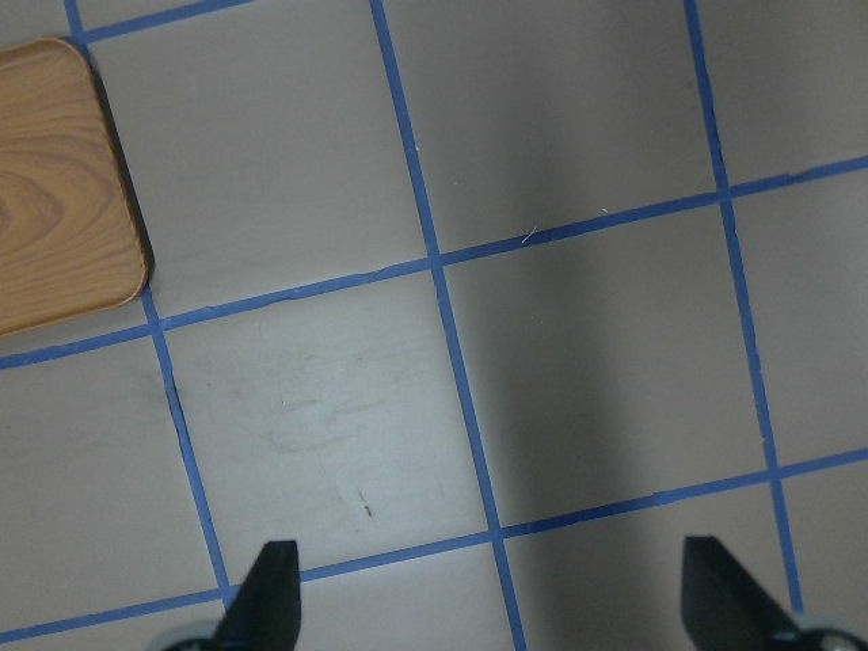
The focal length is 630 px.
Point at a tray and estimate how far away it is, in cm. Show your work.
Position in the image: (54, 190)
Edges: (77, 46), (77, 315)
Size in the image = 315 - 46 = 269 px
Physical size ≈ 21.6 cm
Depth = focal length · physical size / size in the image = 630 · 21.6 / 269 = 50.6 cm
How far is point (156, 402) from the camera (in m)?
0.532
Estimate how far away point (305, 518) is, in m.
0.540
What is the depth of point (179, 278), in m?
0.522
